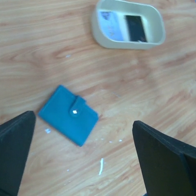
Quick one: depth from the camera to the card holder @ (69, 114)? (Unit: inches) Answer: About 13.3 in
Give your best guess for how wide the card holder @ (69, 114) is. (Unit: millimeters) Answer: About 105 mm
